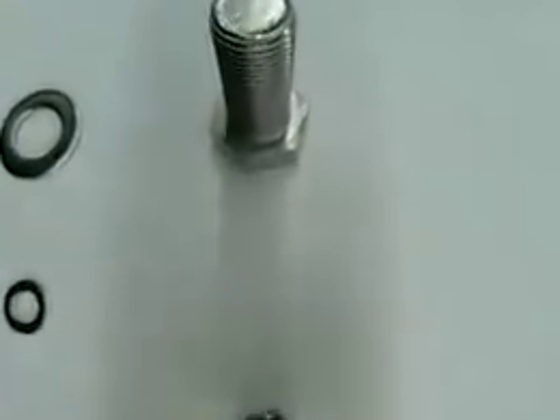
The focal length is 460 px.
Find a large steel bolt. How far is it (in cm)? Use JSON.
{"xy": [255, 70], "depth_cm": 9.7}
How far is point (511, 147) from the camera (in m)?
0.145
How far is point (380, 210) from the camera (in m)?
0.143
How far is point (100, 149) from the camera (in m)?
0.152
